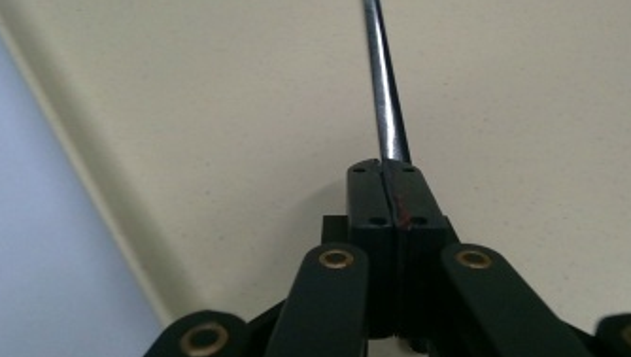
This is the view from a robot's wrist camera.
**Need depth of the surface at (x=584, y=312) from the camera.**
Roughly 3.7 inches.

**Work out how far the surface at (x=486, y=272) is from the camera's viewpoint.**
About 2.6 inches from the camera.

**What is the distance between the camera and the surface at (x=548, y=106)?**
Around 5.0 inches.

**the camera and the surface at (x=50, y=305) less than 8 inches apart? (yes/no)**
yes

